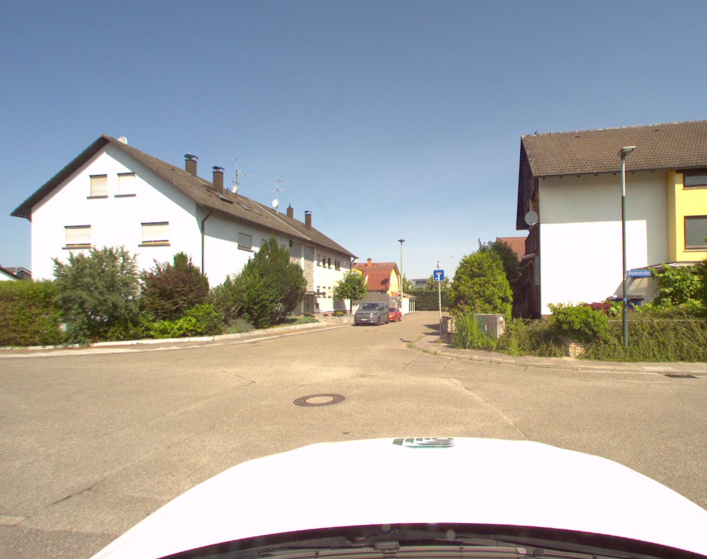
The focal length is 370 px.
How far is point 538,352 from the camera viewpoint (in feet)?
30.6

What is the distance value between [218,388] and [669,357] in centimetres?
1000

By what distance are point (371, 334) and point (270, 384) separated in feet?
42.5

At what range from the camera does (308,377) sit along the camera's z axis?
7.99 metres

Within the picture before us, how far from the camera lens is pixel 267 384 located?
24.6ft

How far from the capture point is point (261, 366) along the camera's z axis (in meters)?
9.72

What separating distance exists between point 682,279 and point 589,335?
613 centimetres

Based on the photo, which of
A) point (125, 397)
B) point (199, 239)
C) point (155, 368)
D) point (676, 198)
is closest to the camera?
point (125, 397)

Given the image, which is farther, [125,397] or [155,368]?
[155,368]

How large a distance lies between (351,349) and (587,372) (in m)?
7.57

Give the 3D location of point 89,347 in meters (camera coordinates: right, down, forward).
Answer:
(-9.37, 2.49, 15.44)

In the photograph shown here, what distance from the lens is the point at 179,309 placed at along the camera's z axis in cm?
1785

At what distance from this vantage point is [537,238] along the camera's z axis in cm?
1592

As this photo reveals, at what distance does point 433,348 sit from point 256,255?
46.2ft

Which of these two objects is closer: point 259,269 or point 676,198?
point 676,198

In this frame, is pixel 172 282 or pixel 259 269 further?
pixel 259 269

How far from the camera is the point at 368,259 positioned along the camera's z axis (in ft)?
209

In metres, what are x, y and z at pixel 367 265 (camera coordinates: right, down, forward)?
(2.83, -2.29, 64.26)

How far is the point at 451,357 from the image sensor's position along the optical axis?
10299 mm

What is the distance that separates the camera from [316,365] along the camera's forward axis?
9.46 m

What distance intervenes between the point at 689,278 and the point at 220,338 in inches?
730

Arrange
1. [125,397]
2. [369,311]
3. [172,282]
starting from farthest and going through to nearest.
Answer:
[369,311]
[172,282]
[125,397]

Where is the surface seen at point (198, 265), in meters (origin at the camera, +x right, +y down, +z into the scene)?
(-7.67, -0.63, 20.97)
